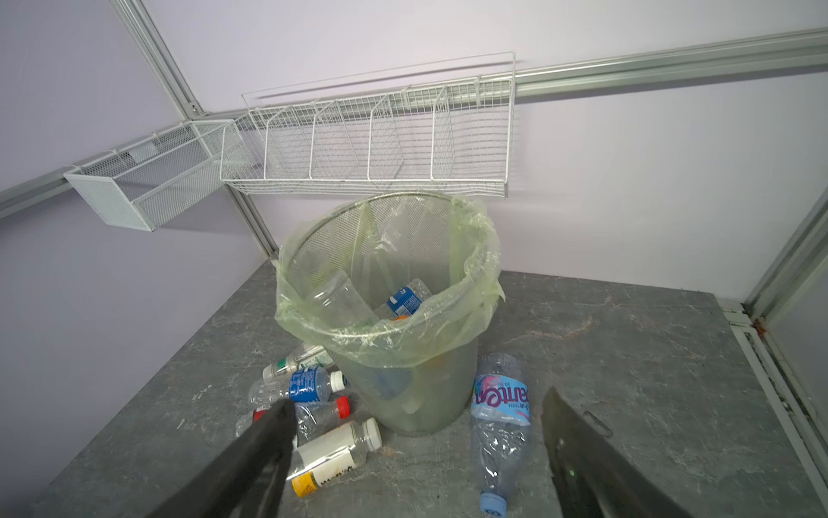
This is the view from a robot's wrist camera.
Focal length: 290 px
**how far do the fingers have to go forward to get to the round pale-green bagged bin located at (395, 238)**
Something like 15.5 in.

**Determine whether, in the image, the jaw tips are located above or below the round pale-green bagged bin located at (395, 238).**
The jaw tips appear below the round pale-green bagged bin located at (395, 238) in the image.

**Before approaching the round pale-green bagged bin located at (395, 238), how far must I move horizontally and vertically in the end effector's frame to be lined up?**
It's 1.4 in left and 4.8 in down.

